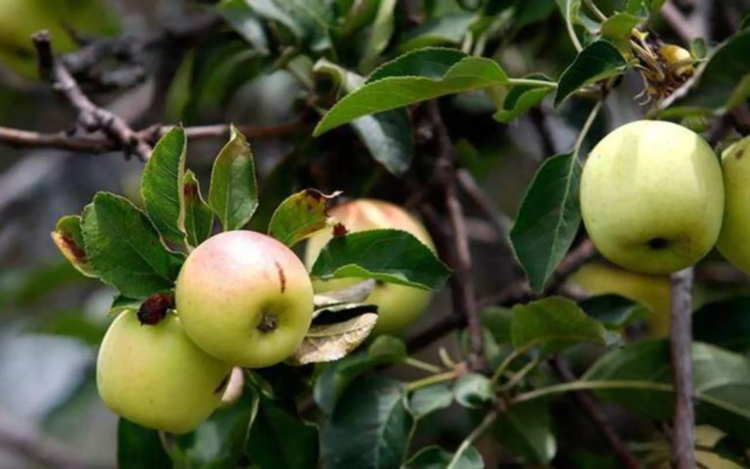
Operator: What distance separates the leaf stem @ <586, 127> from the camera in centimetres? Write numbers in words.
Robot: Eighty-two centimetres.
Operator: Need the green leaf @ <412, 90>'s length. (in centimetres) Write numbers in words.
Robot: Nine centimetres.
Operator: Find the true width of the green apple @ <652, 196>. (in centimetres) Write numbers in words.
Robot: Six centimetres.
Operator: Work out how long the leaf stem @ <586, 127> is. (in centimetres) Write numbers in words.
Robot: Three centimetres.
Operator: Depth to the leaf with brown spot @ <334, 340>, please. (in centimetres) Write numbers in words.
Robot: Seventy-eight centimetres.
